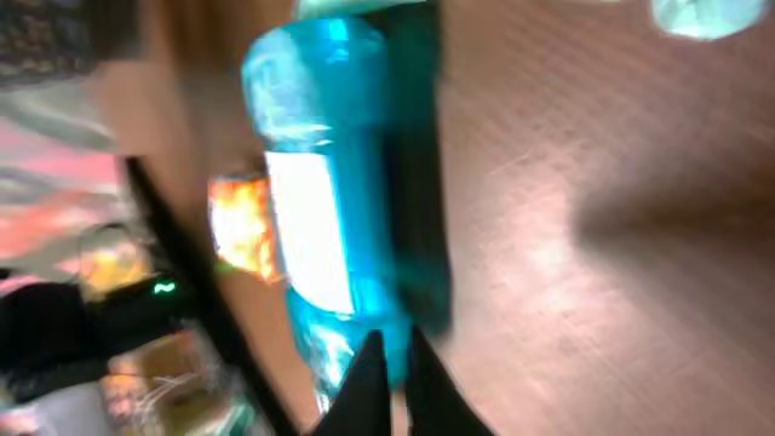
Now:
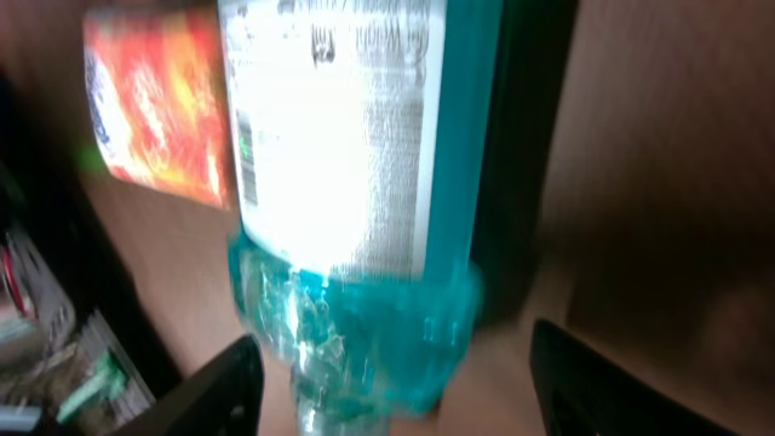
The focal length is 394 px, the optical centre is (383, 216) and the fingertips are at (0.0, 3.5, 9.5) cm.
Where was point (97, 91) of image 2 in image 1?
[215, 221]
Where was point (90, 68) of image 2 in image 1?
[211, 209]
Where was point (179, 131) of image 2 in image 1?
[251, 239]
